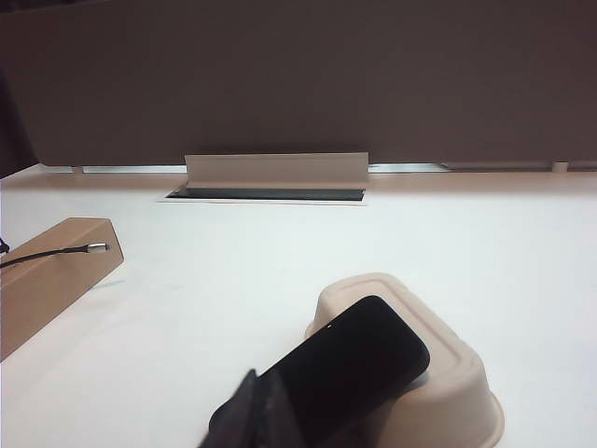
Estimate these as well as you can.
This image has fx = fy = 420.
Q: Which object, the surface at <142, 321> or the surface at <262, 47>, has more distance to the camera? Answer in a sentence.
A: Ranking the surface at <142, 321> and the surface at <262, 47> by depth, the farther comes out as the surface at <262, 47>.
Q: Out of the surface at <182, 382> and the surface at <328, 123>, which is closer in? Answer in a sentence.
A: Of the surface at <182, 382> and the surface at <328, 123>, the lower depth value goes to the surface at <182, 382>.
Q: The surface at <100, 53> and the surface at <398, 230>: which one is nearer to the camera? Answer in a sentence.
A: Measured from the camera, the closer of the surface at <100, 53> and the surface at <398, 230> is the surface at <398, 230>.
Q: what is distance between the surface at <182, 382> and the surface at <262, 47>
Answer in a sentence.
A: Between the surface at <182, 382> and the surface at <262, 47>, the distance is 57.9cm.
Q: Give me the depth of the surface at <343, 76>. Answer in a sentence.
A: The surface at <343, 76> has a depth from the camera of 73.3cm.
